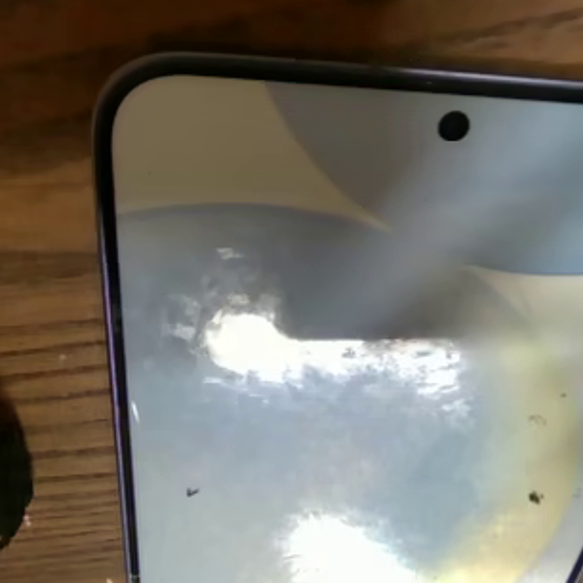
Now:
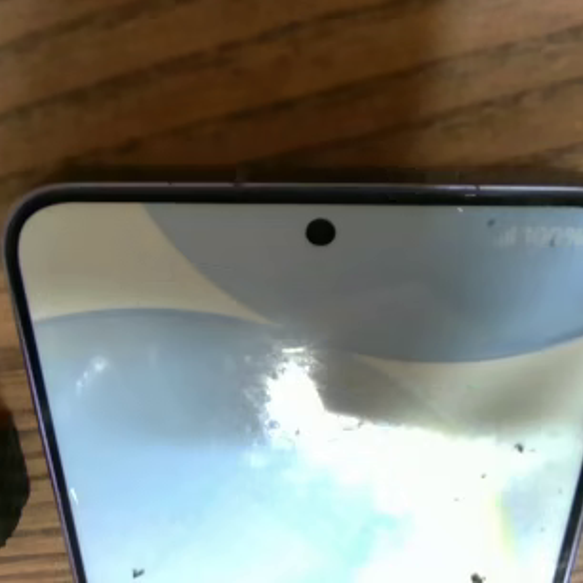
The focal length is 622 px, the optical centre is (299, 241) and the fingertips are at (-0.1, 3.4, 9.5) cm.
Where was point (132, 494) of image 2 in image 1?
[196, 411]
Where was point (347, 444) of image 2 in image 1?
[436, 359]
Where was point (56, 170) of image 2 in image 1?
[143, 49]
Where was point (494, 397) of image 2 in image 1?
out of view
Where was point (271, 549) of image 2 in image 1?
[333, 472]
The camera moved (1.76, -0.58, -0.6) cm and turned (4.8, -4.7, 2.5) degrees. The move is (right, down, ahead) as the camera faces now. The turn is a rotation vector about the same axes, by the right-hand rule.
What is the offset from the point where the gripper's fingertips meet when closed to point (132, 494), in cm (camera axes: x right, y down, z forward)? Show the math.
In image 1: (196, 411)
Lens distortion: small
Corrected for the turn = (196, 411) rotated by (-4.8, 4.7, -2.5) degrees = (255, 470)
Disparity in x = 255 - 132 = 123 px
Pixels from centre = 255 - 299 = -44 px
Depth = (focal length * move right - pixels from centre * move ahead) / disparity = (622 * 1.76 - (-44) * (-0.6)) / 123 = (1094.72 - 26.4) / 123 = 1068.32 / 123 = 8.7 cm
Right of the camera = (x - centre x) * depth / focal length = (132 - 299) * 8.7 / 622 = -2.3 cm
Down from the camera = (y - centre y) * depth / focal length = (494 - 241) * 8.7 / 622 = 3.5 cm
Offset = (right, down, depth) - fingertips = (-2.3, 3.5, 8.7) - (-0.1, 3.4, 9.5) = (-2.2, 0.1, -0.8) cm
Between the fingers? maybe
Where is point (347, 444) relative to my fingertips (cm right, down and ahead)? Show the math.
In image 1: (436, 359)
Lens distortion: small
Corrected for the turn = (436, 359) rotated by (-4.8, 4.7, -2.5) degrees = (500, 410)
Disparity in x = 500 - 347 = 153 px
Pixels from centre = 500 - 299 = 201 px
Depth = (focal length * move right - pixels from centre * move ahead) / disparity = (622 * 1.76 - 201 * (-0.6)) / 153 = (1094.72 - (-120.6)) / 153 = 1215.32 / 153 = 7.9 cm
Right of the camera = (x - centre x) * depth / focal length = (347 - 299) * 7.9 / 622 = 0.6 cm
Down from the camera = (y - centre y) * depth / focal length = (444 - 241) * 7.9 / 622 = 2.6 cm
Offset = (right, down, depth) - fingertips = (0.6, 2.6, 7.9) - (-0.1, 3.4, 9.5) = (0.7, -0.8, -1.6) cm
Between the fingers? maybe
